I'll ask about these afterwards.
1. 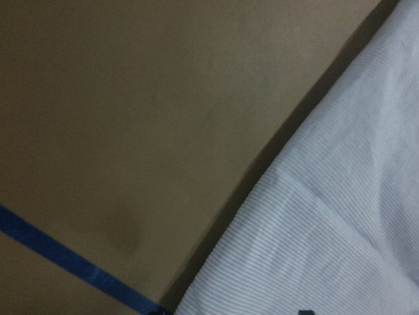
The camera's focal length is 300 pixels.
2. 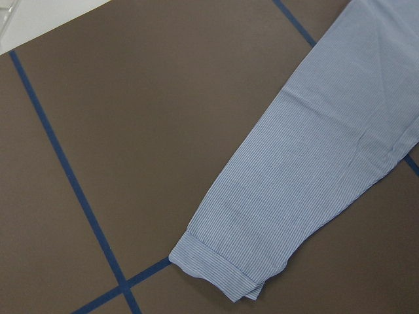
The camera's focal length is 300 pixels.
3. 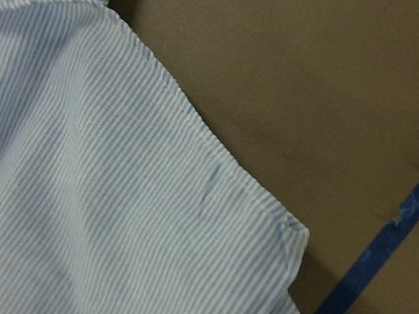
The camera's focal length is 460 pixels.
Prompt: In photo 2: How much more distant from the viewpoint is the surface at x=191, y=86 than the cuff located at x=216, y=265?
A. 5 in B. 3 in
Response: B

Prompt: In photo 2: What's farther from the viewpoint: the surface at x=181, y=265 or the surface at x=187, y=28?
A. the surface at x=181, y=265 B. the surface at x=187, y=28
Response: B

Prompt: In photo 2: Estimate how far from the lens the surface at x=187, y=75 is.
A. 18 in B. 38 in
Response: A

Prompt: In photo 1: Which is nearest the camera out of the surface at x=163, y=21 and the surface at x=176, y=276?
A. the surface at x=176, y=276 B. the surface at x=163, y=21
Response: B

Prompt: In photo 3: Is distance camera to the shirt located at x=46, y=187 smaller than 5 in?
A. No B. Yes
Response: A

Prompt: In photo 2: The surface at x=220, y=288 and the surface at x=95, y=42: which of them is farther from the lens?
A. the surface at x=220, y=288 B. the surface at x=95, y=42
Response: B

